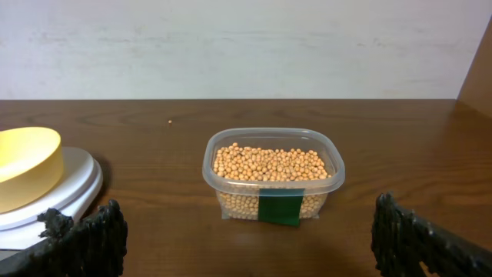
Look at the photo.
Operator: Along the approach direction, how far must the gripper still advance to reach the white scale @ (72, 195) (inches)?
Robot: 6.4 inches in the pointing direction.
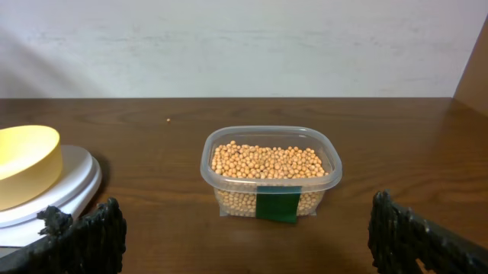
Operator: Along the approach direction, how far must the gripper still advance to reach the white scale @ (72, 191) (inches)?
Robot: 6.4 inches in the pointing direction.
